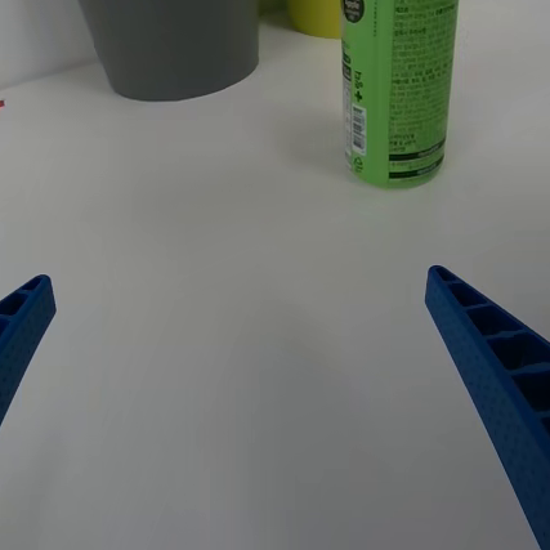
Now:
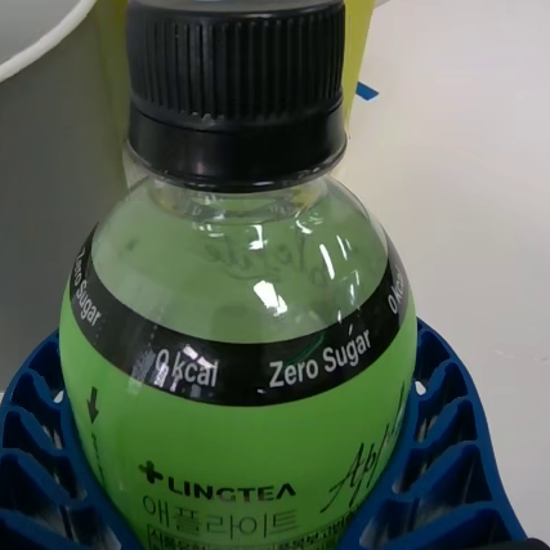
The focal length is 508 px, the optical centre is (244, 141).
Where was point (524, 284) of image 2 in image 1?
out of view
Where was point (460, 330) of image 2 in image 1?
[508, 81]
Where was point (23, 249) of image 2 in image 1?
out of view
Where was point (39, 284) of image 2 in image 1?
out of view
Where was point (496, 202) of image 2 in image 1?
out of view
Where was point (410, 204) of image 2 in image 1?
[478, 35]
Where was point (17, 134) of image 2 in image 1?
out of view
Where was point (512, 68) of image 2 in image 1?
out of view
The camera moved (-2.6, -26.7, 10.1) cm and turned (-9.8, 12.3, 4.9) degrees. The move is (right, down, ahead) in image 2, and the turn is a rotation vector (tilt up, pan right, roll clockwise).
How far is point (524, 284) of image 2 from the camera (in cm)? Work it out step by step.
In image 1: out of view, so can't triangulate
Estimated depth ≈ 36.3 cm
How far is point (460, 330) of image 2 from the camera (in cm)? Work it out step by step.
In image 1: (508, 81)
Lens distortion: small
Corrected for the turn = (508, 81) rotated by (9.8, -12.3, -4.9) degrees = (379, -18)
Shift in y = -18 - 330 = -348 px
Pixels from centre = -18 - 141 = -159 px
Depth = (focal length · move down - pixels from centre · move ahead) / shift = (508 · (-26.7) - (-159) · 10.1) / (-348) = (-13563.6 - (-1605.9)) / (-348) = -11957.7 / (-348) = 34.4 cm
